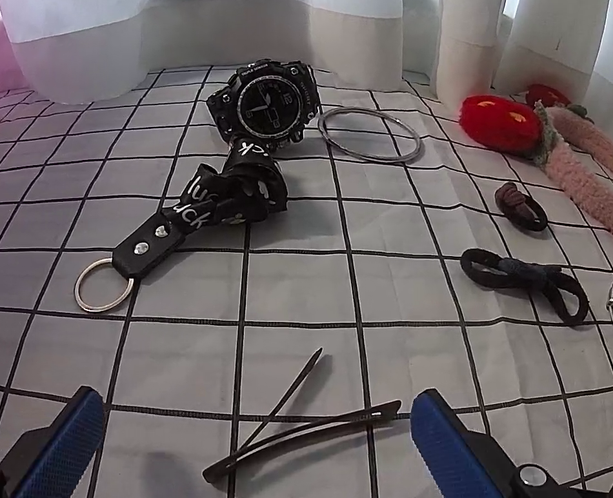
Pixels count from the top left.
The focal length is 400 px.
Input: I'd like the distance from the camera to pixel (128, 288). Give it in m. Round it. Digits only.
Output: 0.16
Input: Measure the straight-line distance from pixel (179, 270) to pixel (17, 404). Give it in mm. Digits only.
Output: 92
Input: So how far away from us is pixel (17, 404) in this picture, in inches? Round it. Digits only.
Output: 4
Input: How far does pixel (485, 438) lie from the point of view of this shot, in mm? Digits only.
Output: 81
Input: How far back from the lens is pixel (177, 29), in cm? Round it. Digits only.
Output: 32
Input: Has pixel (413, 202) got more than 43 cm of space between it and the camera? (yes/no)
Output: No
